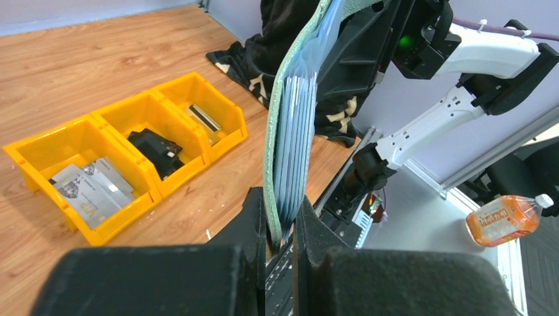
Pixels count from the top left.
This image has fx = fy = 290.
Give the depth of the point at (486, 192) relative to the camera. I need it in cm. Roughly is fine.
Approximately 224 cm
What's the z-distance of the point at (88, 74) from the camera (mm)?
Approximately 601 mm
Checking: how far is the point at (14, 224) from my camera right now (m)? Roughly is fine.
Approximately 0.40 m
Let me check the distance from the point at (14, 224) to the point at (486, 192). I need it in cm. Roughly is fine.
Approximately 271 cm
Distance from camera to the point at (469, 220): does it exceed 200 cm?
No
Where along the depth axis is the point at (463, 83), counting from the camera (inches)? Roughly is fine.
Approximately 20 in
